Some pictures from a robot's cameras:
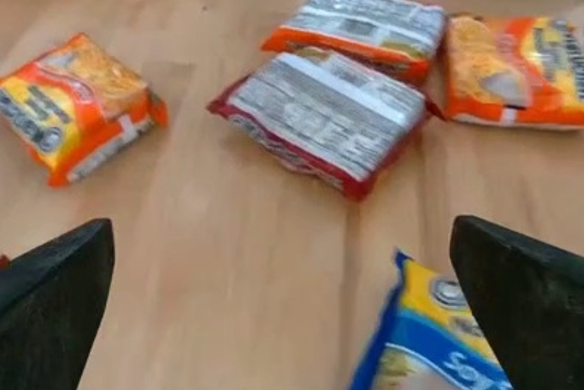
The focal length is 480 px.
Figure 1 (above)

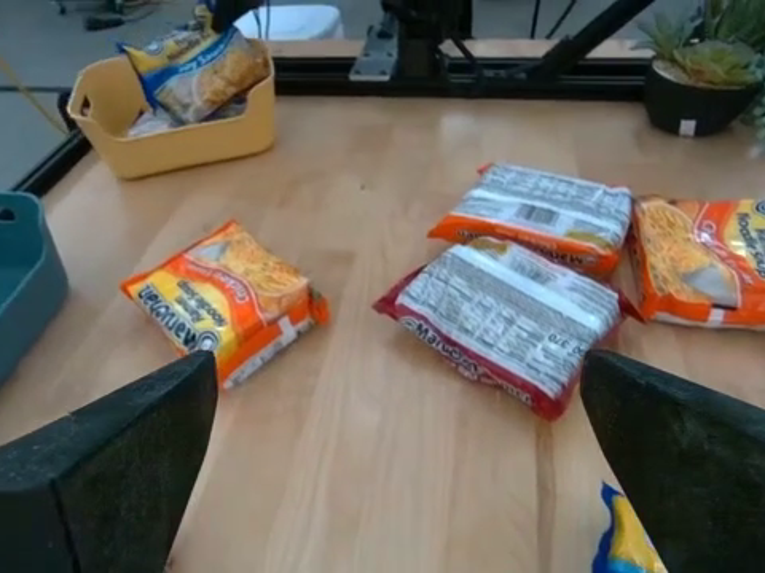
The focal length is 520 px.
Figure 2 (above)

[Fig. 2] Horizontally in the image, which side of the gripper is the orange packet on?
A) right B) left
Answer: B
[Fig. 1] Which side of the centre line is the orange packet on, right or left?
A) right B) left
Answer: A
